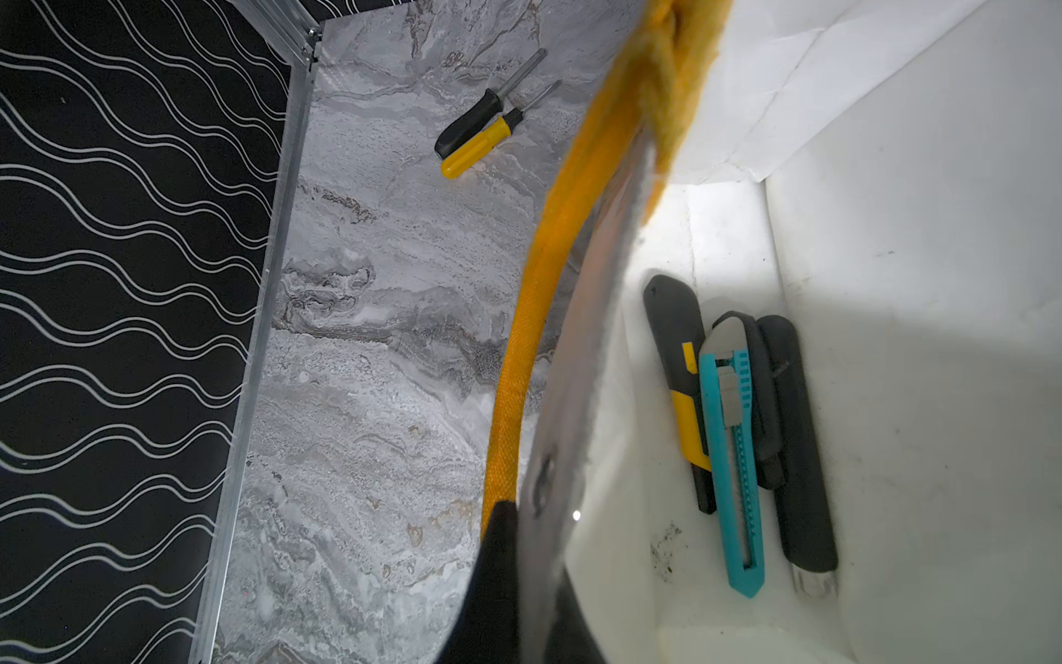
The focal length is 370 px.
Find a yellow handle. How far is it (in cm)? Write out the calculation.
Position in the image: (481, 144)
Edge pixels: (443, 174), (507, 124)
Apparent size = sqrt((507 - 443)^2 + (174 - 124)^2) = 81 px
Actual size ≈ 7.5 cm
Depth = focal length * actual size / apparent size = 370 * 7.5 / 81 = 34.3 cm
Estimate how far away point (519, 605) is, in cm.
6.4
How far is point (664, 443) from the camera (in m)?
0.268
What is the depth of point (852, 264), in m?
0.218
